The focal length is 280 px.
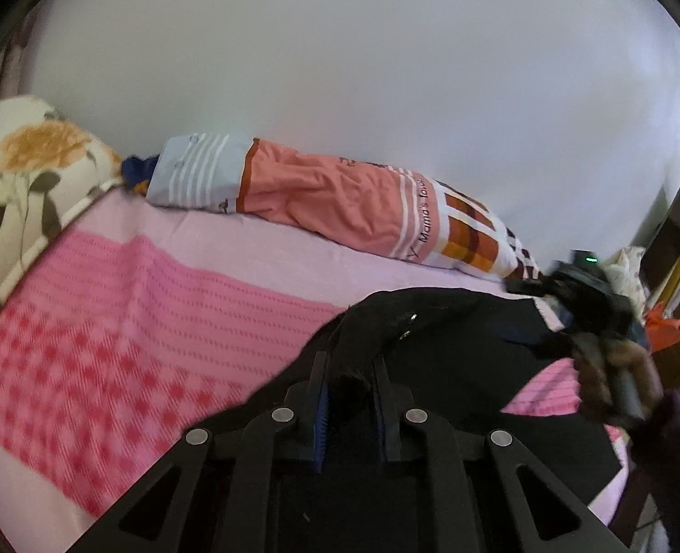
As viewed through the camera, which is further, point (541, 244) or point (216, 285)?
point (541, 244)

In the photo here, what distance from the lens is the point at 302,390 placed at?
3.46 inches

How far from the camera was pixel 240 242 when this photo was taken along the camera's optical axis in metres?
0.367

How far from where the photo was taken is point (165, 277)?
0.858 ft

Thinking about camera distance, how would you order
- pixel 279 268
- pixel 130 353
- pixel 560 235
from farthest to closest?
pixel 560 235, pixel 279 268, pixel 130 353

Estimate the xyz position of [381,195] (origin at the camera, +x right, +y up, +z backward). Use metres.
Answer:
(0.070, 0.139, -0.465)

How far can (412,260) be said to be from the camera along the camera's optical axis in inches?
19.77

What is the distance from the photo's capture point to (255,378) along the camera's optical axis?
9.19 inches

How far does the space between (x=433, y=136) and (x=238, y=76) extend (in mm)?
400

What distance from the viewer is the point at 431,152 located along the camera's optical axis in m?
0.531

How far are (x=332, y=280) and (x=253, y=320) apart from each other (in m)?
0.133

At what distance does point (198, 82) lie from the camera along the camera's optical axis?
0.376 m

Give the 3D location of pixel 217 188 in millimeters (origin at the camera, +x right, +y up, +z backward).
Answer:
(-177, 127, -363)

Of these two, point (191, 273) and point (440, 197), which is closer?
point (191, 273)

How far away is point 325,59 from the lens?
1.282 feet

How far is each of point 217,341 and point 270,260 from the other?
0.147 m

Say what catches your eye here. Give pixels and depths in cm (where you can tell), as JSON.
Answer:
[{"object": "long orange pillow", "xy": [328, 194], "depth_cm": 42.6}, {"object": "floral cushion", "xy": [32, 171]}, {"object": "black pants", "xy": [438, 344]}, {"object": "pink bedspread", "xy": [119, 321], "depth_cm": 19.4}]

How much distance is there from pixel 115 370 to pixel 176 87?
49.5cm
